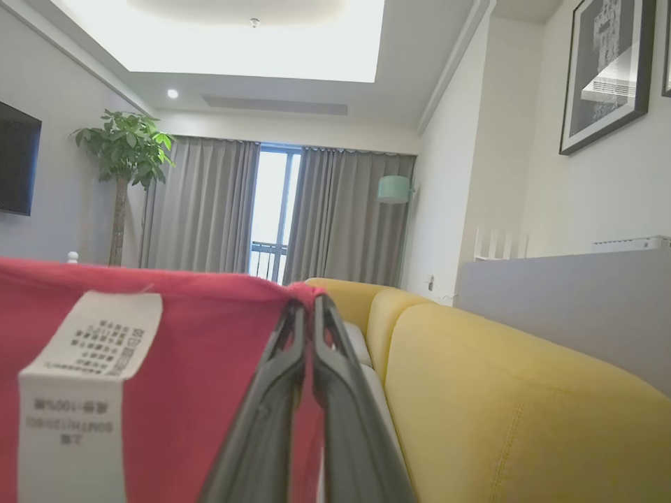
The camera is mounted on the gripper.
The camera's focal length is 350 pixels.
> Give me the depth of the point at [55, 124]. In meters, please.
About 2.59 meters.
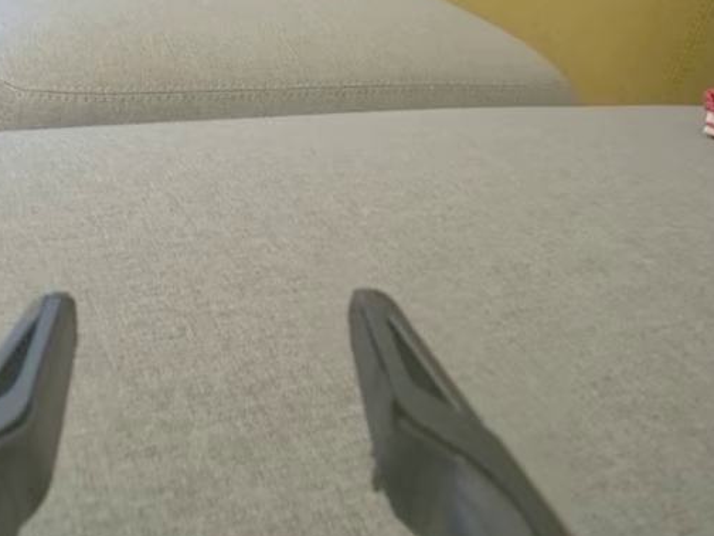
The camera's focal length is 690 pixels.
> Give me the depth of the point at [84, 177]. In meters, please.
About 0.24 meters.
